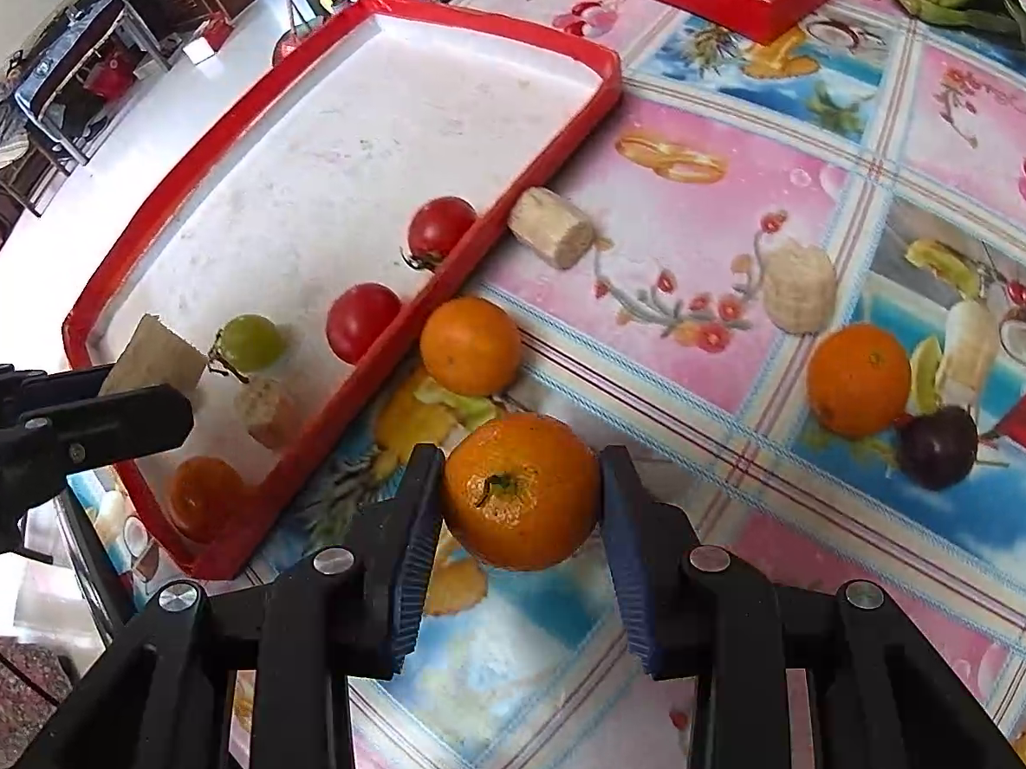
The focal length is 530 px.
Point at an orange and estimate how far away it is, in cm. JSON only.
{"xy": [519, 490], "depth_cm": 9.9}
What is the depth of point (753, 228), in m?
0.199
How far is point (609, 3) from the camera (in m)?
0.301
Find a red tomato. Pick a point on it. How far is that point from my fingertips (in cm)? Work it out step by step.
Where the fingertips would meet: at (521, 469), depth ≈ 12.9 cm
Red tomato: at (370, 306), depth ≈ 19.3 cm
Forward = object depth - fingertip depth = 19.3 - 12.9 = 6.4 cm
Right of the fingertips ≈ -5.6 cm
Down from the fingertips ≈ -4.2 cm
Straight-line distance = sqrt(forward^2 + right^2 + down^2) = sqrt(6.4^2 + (-5.6)^2 + (-4.2)^2) = 9.5 cm
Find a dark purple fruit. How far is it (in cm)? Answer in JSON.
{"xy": [938, 447], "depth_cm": 12.3}
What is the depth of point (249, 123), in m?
0.289
